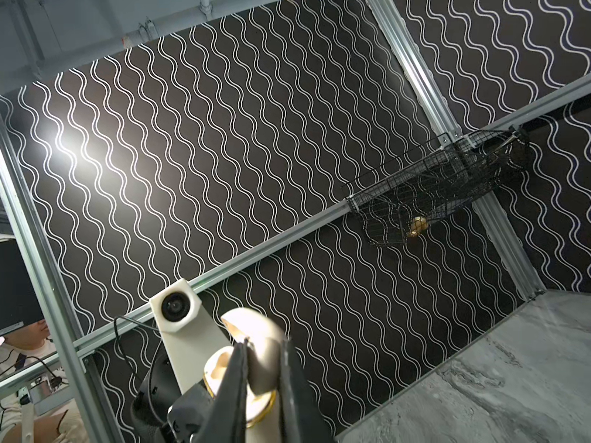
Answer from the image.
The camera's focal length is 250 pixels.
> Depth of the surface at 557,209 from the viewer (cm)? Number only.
64.0
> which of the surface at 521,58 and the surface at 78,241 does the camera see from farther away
surface at 521,58
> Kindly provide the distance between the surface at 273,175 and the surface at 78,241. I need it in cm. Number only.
45.3
